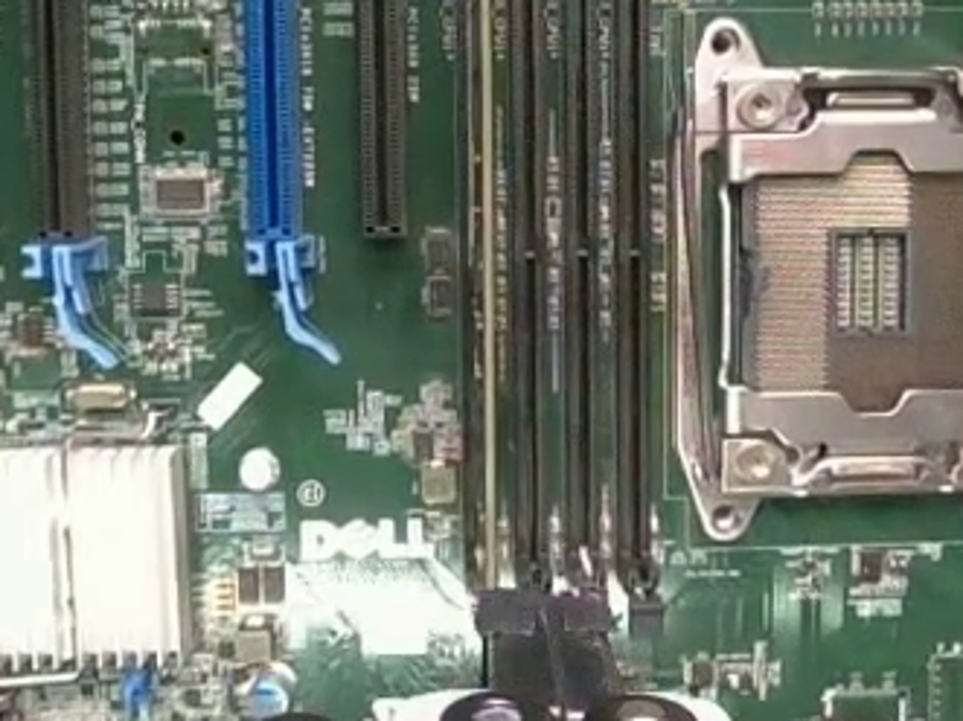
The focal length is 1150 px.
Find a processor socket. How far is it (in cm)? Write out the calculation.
Pixel: (868, 213)
Endpoints: (865, 71), (865, 492)
Size in the image = 492 − 71 = 421 px
True size ≈ 8.3 cm
Depth = focal length × true size / size in the image = 1150 × 8.3 / 421 = 22.7 cm
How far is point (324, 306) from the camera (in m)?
0.226
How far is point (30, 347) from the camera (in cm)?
22.5
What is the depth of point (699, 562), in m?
0.231
